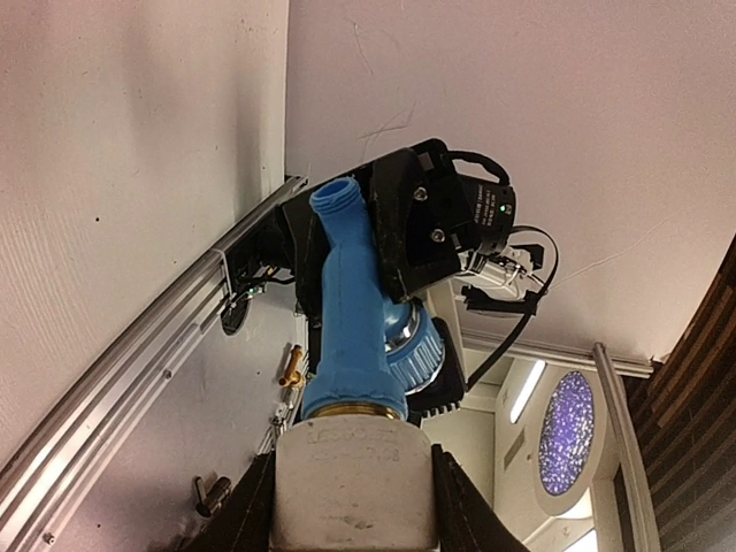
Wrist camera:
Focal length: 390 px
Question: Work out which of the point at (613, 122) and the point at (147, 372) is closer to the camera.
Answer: point at (147, 372)

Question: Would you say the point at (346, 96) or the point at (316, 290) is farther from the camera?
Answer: point at (346, 96)

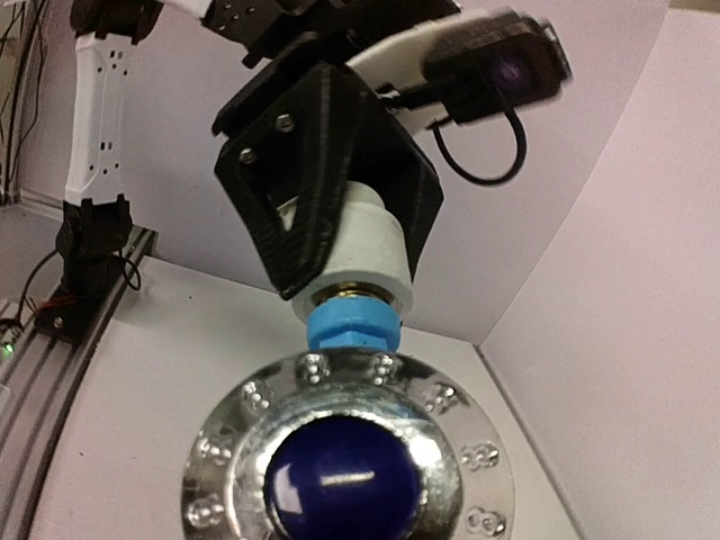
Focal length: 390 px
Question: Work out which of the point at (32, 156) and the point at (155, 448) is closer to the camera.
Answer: point at (155, 448)

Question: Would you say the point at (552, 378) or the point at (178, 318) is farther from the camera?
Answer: point at (552, 378)

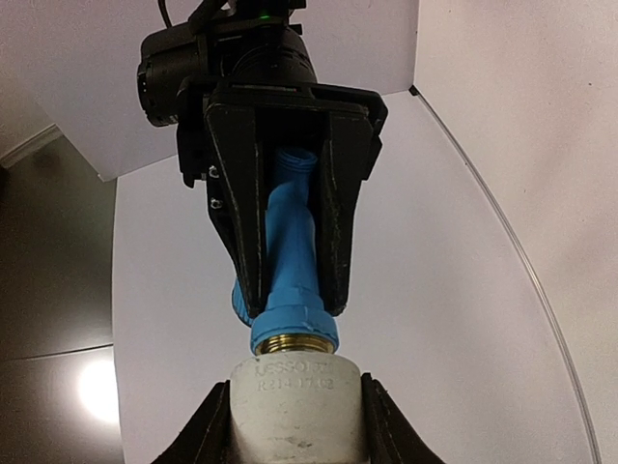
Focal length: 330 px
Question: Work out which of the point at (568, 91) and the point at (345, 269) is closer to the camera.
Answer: point at (345, 269)

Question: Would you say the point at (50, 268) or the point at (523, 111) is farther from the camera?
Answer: point at (50, 268)

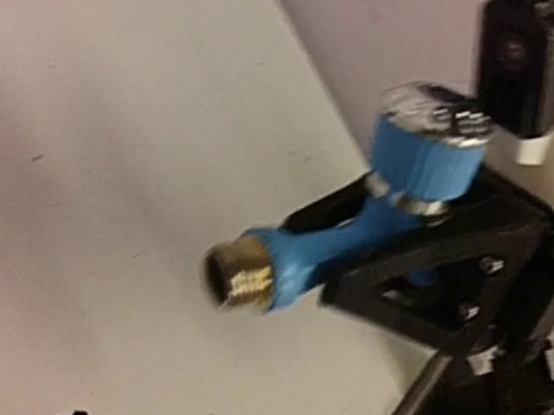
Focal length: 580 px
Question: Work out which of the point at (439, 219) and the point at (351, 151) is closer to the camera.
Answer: point at (439, 219)

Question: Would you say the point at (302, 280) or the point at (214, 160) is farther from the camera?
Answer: point at (214, 160)

